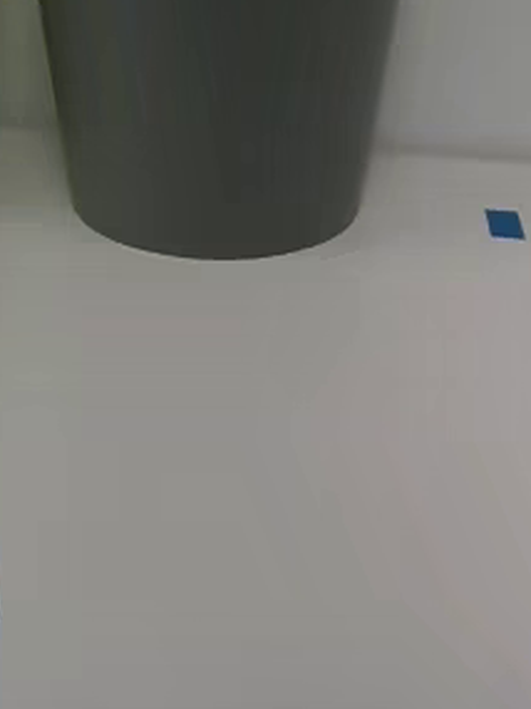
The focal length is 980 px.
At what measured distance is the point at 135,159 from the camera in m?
0.453

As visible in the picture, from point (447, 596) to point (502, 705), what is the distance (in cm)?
4.0

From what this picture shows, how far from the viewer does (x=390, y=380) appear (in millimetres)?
391

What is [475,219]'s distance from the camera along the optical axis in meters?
0.532

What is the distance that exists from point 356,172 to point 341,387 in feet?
0.508

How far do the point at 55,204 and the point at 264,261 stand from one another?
126 millimetres

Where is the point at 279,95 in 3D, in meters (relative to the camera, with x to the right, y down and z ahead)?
(0.006, -0.117, 0.432)

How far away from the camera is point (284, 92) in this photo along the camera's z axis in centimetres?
43.2

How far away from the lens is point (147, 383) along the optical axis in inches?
15.11

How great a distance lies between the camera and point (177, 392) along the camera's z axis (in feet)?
1.244

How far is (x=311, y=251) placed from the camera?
1.605 feet

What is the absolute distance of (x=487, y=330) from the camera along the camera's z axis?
427 mm

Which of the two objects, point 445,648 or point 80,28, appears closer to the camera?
point 445,648

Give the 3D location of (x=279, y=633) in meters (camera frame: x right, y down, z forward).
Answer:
(0.004, 0.078, 0.280)

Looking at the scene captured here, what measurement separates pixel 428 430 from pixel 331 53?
0.594 ft

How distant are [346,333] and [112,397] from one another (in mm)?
107

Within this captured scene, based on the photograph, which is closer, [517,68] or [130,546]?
[130,546]

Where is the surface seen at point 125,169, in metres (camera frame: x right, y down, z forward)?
(-0.065, -0.087, 0.460)

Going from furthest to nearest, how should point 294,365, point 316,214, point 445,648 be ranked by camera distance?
point 316,214 > point 294,365 > point 445,648

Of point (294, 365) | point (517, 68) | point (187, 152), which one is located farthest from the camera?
point (517, 68)

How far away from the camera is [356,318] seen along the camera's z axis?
0.433 meters

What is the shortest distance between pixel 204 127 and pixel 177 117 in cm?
1.3

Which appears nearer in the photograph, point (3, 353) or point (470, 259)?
point (3, 353)
